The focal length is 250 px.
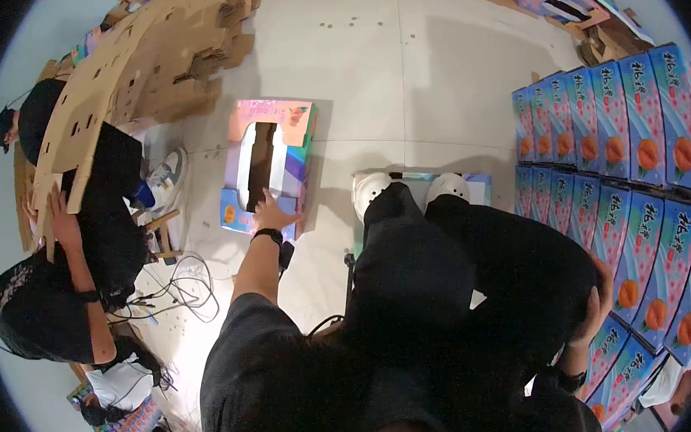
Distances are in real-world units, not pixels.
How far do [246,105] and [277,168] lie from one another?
0.218 metres

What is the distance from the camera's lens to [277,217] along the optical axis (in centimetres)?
57.3

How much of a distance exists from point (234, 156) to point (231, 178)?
0.214ft

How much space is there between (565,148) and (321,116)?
2.330ft

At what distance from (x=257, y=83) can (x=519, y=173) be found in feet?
3.039

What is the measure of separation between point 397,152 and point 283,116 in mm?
350

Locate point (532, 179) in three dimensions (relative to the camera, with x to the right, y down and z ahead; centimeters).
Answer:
(57.7, -11.4, 61.4)

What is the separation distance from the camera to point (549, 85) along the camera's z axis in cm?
42.8

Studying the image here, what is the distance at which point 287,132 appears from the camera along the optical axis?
25.29 inches

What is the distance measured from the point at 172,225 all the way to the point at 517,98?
134.4 centimetres

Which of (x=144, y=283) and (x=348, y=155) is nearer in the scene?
(x=348, y=155)

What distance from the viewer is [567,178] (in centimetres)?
44.6

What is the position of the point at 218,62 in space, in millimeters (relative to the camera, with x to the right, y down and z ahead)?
(-445, -536, 673)

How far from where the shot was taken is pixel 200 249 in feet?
2.761

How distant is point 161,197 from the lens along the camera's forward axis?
742 mm

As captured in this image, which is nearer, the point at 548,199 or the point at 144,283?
the point at 548,199

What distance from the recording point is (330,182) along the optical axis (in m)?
0.763

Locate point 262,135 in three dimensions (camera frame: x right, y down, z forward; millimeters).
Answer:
(-257, -248, 719)

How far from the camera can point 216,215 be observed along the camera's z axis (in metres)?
0.810

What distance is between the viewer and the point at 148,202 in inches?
27.32
